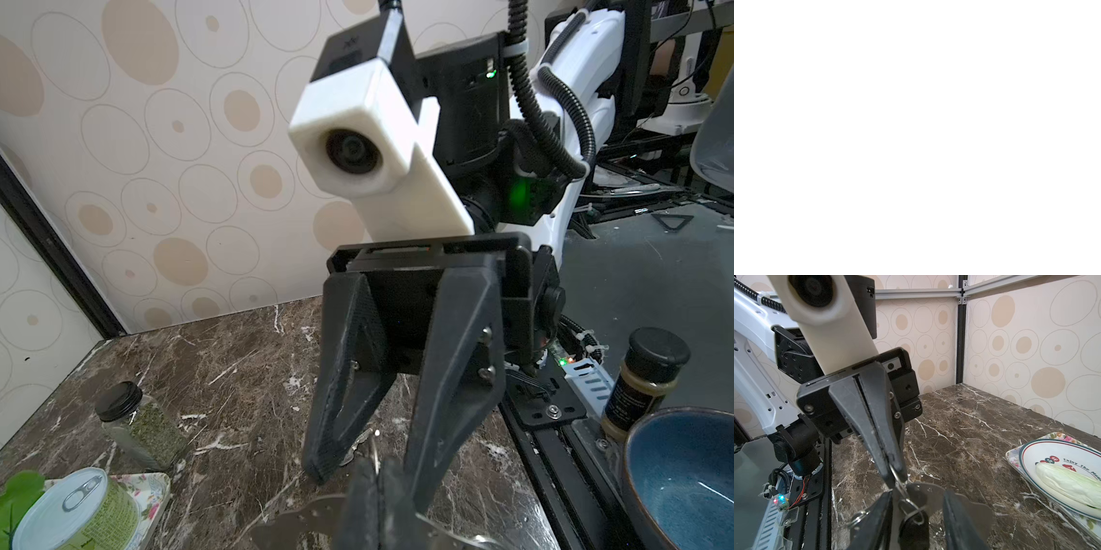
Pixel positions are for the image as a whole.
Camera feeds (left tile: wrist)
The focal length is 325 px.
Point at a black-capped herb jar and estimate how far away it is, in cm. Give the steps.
Position in the image: (141, 433)
Edge pixels: (106, 389), (173, 463)
Size in pixels = sqrt((173 - 106)**2 + (463 - 389)**2) = 100 px
Real size ~ 11.4 cm
Depth = focal length * real size / size in pixels = 325 * 11.4 / 100 = 37.0 cm
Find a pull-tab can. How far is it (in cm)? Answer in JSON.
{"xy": [75, 513], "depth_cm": 30.2}
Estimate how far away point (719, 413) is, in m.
0.262
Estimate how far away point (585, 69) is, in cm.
29.8
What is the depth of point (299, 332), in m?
0.560
